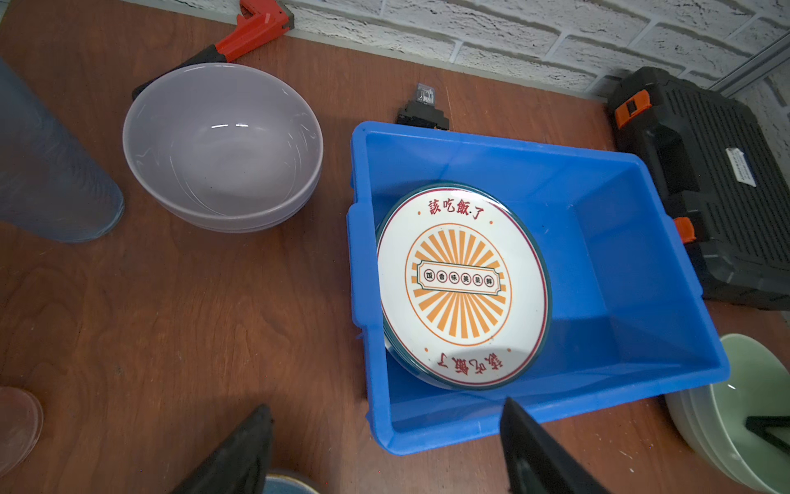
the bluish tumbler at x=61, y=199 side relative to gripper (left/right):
left
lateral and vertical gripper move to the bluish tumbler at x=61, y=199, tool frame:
0.238 meters to the left, 0.032 meters up
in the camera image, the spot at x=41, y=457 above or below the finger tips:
below
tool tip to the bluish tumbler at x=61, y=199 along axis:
0.142 meters
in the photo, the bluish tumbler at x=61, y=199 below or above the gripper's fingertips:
above
